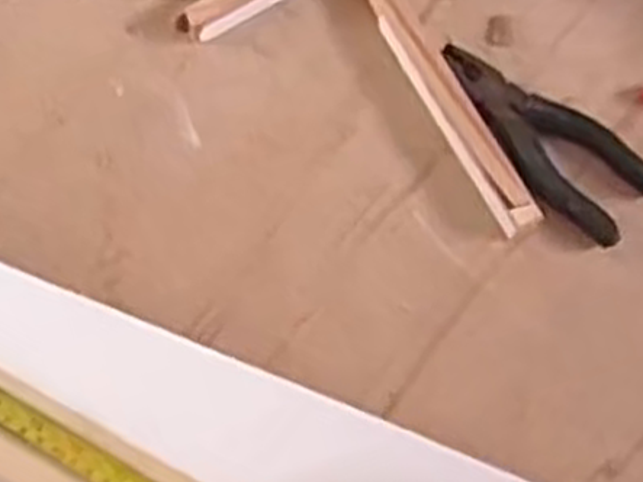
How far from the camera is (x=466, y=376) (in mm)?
663

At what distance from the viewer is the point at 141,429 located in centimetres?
62.6

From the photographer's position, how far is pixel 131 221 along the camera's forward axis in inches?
26.31

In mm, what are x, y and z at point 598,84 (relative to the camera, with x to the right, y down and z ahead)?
(167, -94, 723)

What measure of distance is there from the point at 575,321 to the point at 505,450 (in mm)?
87

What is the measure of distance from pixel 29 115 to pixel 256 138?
0.137 m

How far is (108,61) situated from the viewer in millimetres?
698

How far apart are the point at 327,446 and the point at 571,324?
0.162 metres

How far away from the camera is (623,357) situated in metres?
0.675

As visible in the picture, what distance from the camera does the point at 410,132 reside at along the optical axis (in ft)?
2.309

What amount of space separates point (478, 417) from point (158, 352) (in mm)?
180

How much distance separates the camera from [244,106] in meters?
0.696

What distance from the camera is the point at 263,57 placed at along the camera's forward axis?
2.320ft

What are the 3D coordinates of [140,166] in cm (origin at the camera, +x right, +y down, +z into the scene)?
(-10.7, -4.4, 68.1)

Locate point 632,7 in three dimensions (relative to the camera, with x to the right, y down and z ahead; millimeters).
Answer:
(190, -143, 738)

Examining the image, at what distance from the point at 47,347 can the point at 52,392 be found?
0.024 metres

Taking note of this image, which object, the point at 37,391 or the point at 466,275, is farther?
the point at 466,275

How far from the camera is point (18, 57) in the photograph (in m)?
0.694

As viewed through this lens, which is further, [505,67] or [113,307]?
[505,67]

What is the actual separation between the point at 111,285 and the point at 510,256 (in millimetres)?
229
